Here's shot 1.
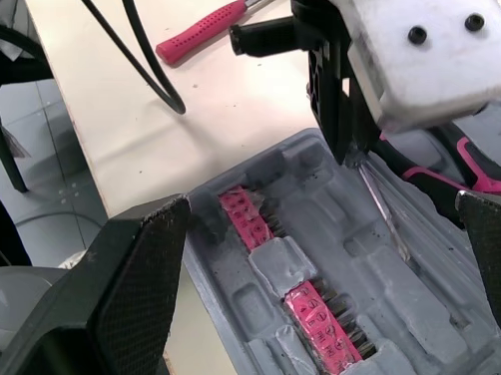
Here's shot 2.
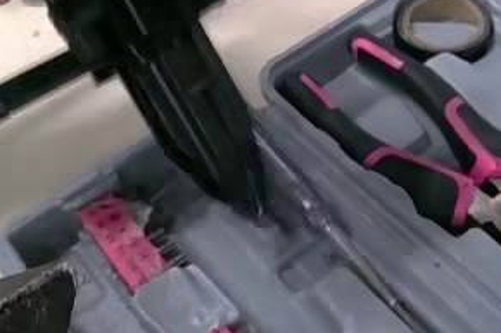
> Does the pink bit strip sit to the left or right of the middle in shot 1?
right
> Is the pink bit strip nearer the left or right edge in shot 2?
left
